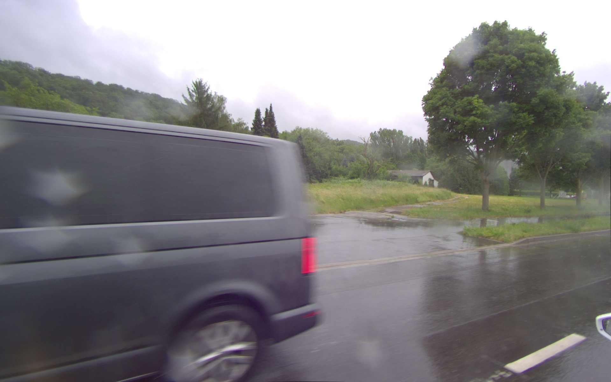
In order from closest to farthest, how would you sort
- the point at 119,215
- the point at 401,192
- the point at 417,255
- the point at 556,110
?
1. the point at 119,215
2. the point at 417,255
3. the point at 556,110
4. the point at 401,192

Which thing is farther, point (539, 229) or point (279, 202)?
point (539, 229)

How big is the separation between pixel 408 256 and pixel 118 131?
190 feet

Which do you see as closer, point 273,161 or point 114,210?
point 114,210

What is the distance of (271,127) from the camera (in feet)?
221

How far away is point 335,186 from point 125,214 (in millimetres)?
1749

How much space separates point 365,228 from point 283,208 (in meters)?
0.79

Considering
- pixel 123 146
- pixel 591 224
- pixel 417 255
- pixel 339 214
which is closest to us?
pixel 339 214

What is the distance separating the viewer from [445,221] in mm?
16241

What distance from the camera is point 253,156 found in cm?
6324

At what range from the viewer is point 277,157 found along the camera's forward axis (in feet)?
218

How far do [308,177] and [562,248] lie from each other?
14788mm

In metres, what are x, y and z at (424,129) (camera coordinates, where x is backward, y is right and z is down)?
(-23.69, 8.87, -4.64)

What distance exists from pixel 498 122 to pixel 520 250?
1298cm

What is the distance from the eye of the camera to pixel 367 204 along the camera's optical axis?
9.84 feet

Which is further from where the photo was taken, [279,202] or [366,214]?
[366,214]

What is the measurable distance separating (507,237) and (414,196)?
21.0 metres

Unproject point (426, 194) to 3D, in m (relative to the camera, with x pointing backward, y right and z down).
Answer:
(-36.05, 13.63, 0.14)

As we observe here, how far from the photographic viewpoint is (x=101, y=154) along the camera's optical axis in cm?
4691

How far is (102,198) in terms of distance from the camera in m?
1.89

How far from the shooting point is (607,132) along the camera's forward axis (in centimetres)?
2838

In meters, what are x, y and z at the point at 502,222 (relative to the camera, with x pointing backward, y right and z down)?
(-12.02, 7.45, 1.05)

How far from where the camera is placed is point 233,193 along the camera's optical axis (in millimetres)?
3678
